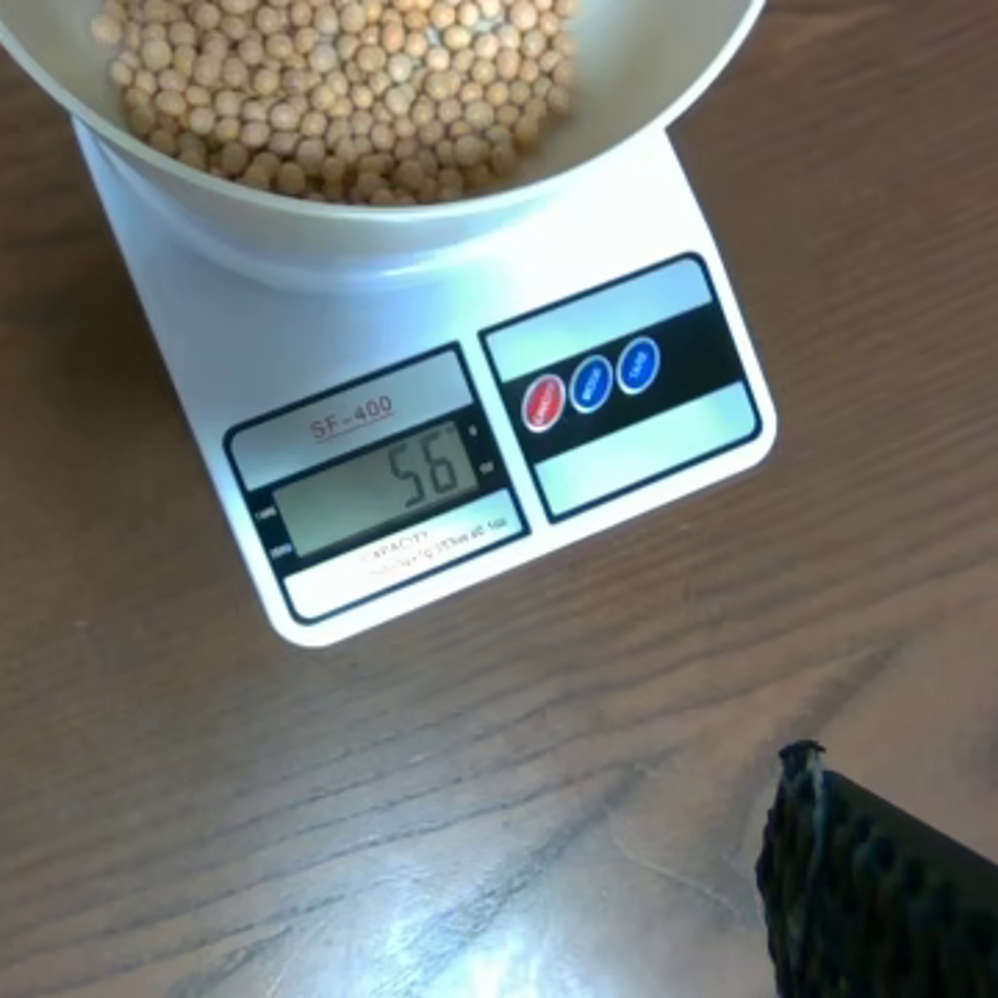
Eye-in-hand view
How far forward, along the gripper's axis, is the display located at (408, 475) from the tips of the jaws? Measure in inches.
5.9 inches
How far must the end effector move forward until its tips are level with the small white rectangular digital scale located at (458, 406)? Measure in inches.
6.3 inches
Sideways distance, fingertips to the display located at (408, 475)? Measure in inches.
right 0.4 inches
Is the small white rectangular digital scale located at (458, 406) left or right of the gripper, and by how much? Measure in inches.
right 0.9 inches
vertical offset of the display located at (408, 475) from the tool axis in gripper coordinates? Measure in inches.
down 1.1 inches
